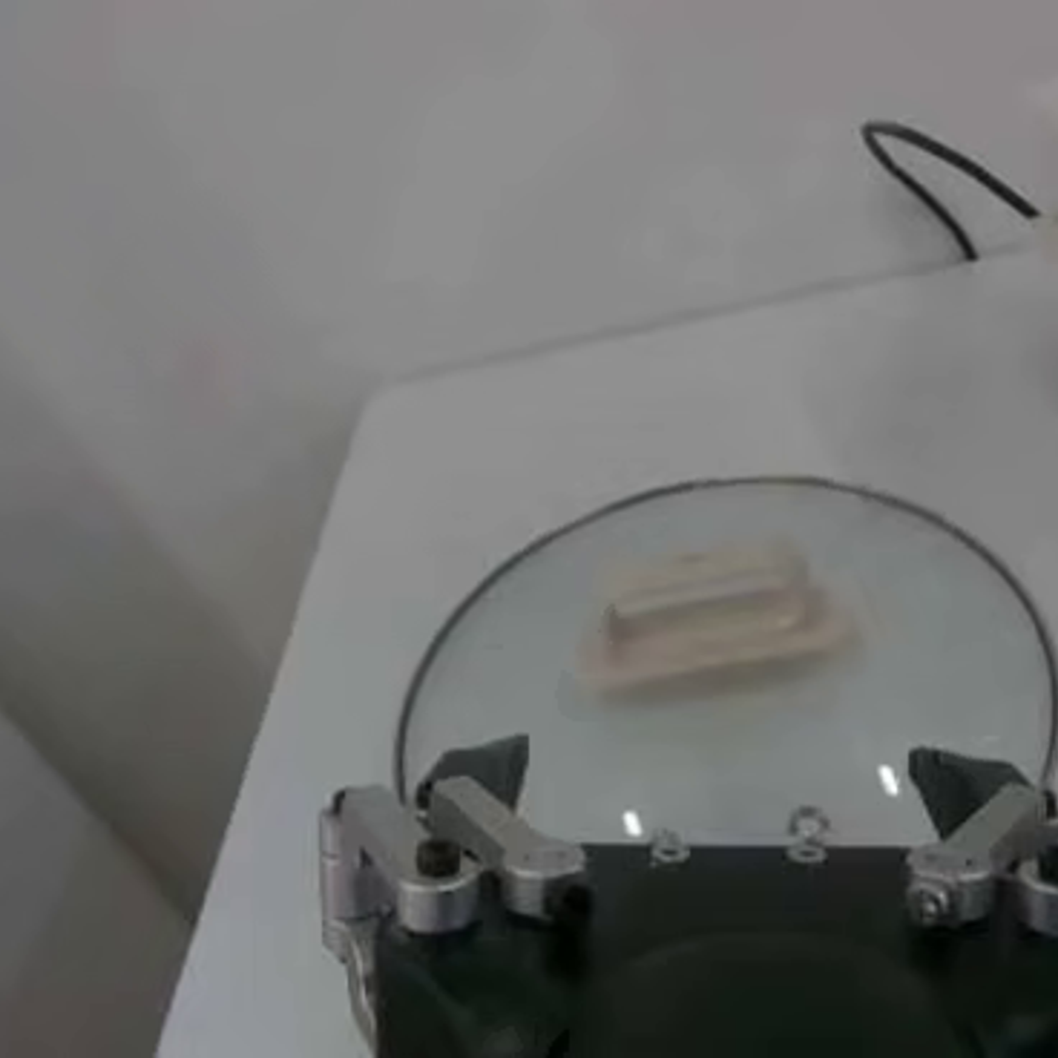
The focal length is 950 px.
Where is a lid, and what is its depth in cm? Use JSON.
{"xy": [754, 633], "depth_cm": 38.5}
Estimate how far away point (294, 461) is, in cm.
71.9
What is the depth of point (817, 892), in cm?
15.5
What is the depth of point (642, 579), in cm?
38.4
